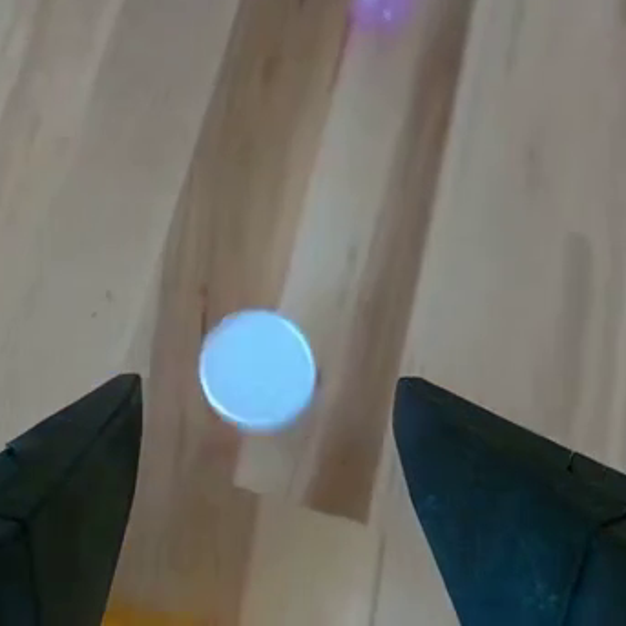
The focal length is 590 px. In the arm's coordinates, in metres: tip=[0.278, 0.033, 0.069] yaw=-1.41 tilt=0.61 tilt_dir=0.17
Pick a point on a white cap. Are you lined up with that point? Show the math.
White cap: at (256, 364)
Where the gripper would land if lowered straight down: (273, 414)
Gap right in the picture ≈ -0.004 m
Gap up in the picture ≈ 0.011 m
Picture right, in the arm's axes = (cos(yaw), sin(yaw)) = (cos(-1.41), sin(-1.41)) = (0.160, -0.987)
Picture up, in the arm's axes = (-sin(yaw), cos(yaw)) = (0.987, 0.160)
Move = gap right × picture right + gap up × picture up = -0.004 × (0.160, -0.987) + 0.011 × (0.987, 0.160) = (0.010, 0.006) m
New position = tip + move = (0.278, 0.033) + (0.010, 0.006) = (0.288, 0.039) m
Distance to move = √(0.010² + 0.006²) = 0.012 m
Lined up (within 0.02 m)? 0.012 < 0.02, so yes
